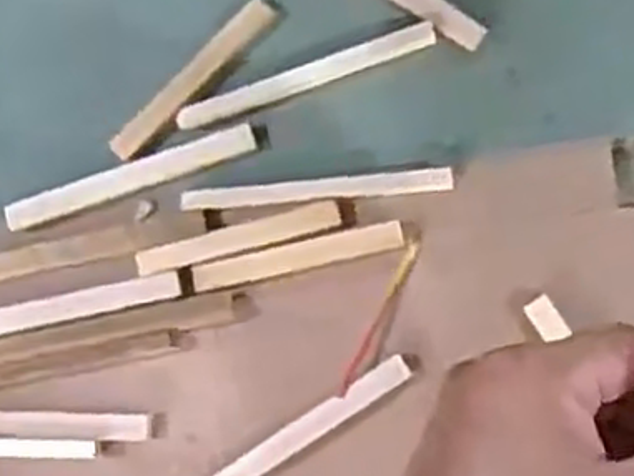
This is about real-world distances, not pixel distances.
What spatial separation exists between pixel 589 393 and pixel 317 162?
10.30 inches

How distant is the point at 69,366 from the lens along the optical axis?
0.584 metres

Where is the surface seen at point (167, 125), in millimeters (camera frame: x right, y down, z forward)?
(-77, -57, 584)

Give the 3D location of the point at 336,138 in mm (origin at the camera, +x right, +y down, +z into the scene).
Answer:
(10, -51, 586)

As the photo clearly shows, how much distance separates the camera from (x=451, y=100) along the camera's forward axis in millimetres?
577

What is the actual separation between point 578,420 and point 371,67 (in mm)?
278

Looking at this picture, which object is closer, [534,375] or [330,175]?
[534,375]

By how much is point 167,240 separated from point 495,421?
0.274 metres

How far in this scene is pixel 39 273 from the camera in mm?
593

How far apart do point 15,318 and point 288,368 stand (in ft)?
0.476

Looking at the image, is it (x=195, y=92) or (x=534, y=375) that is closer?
(x=534, y=375)

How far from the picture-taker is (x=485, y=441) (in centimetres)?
34.7

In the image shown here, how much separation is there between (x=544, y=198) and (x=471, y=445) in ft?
0.802

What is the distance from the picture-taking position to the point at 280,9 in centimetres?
59.2

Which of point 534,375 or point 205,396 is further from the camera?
point 205,396

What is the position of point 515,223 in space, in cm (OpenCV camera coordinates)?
(9.8, -0.7, 56.8)

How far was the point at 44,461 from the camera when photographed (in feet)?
1.893

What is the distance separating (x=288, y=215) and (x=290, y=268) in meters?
0.028

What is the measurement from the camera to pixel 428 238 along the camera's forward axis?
57.6cm

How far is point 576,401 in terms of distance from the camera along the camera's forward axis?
0.352 meters

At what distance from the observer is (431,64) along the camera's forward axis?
0.580 meters
